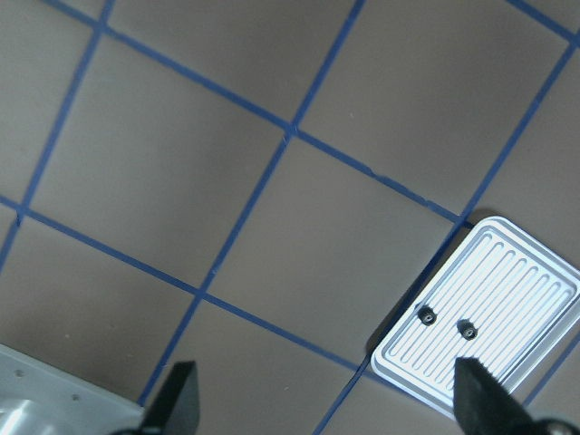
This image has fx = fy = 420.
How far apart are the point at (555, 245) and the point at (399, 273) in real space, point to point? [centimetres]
19.9

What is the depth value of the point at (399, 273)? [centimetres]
53.6

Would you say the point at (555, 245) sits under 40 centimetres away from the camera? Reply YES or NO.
NO

